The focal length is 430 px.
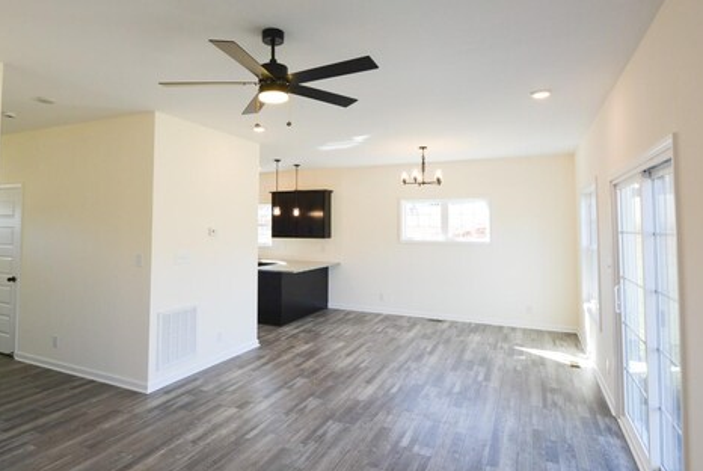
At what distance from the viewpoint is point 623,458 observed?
3317 mm

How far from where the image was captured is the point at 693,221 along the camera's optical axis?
6.51 feet

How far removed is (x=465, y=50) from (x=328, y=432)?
9.78ft

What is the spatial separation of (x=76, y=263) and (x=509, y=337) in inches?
226

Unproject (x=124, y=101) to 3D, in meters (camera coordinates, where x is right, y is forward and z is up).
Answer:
(-2.09, 3.64, 1.22)

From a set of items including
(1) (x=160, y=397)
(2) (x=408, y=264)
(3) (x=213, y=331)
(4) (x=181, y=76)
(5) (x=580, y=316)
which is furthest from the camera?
(2) (x=408, y=264)

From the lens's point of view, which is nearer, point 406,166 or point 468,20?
point 468,20

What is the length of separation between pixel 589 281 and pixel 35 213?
683 cm

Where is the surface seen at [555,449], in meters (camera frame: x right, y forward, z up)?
(1.46, 3.41, -1.54)

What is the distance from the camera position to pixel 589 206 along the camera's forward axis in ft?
18.6

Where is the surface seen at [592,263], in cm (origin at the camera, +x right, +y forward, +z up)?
(292, 562, -32)

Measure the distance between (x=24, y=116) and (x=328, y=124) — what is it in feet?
10.4

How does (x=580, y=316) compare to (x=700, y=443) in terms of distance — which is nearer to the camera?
(x=700, y=443)

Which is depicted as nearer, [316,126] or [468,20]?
[468,20]

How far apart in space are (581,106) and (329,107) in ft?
7.62

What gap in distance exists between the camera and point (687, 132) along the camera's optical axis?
1.99 m

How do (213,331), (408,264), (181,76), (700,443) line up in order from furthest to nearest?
1. (408,264)
2. (213,331)
3. (181,76)
4. (700,443)

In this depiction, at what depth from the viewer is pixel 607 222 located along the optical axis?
405 cm

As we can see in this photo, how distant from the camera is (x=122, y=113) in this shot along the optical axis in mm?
4039

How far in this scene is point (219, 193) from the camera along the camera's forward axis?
5.03 meters

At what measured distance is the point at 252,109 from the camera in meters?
2.74

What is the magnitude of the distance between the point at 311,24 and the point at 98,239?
3.36m

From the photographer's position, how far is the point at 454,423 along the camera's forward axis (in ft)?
12.3
